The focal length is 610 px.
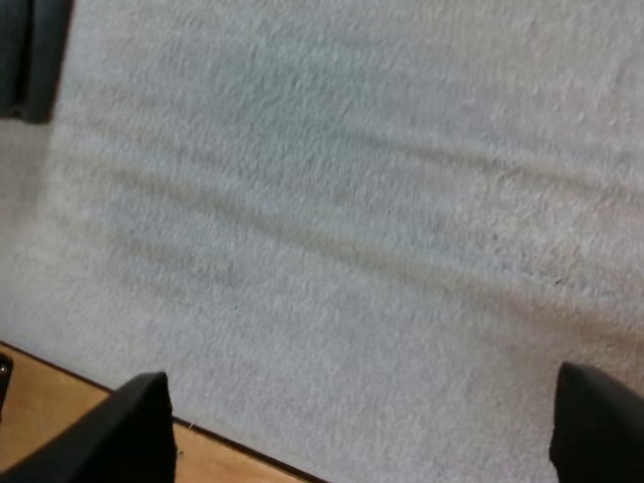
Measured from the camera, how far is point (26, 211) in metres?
0.507

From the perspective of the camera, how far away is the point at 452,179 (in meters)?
0.359

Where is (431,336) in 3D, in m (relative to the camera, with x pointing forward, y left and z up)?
(0.356, -0.059, -0.050)

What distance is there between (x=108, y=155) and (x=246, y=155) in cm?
12.6

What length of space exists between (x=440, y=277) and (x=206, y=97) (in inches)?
8.51

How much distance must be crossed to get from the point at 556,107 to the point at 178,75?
0.269m

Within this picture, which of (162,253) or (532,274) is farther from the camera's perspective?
(162,253)

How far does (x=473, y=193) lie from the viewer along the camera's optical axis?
35.3 centimetres

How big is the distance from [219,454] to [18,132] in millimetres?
321

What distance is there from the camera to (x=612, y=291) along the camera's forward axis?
0.318 m

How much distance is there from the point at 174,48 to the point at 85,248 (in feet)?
0.547

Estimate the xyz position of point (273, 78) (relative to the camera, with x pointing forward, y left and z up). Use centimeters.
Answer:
(42.1, 3.8, 11.8)

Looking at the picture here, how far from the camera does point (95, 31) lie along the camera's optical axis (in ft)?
1.621

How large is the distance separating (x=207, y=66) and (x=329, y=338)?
217 millimetres

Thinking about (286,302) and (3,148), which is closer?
(286,302)

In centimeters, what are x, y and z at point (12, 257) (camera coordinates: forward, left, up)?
(50.8, 26.0, -0.5)

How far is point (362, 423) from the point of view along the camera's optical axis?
368 millimetres

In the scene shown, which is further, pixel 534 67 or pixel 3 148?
pixel 3 148

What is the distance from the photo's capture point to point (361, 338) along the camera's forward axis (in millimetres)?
374

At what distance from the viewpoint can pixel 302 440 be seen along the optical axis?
0.383m

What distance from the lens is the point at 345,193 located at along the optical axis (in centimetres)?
38.8
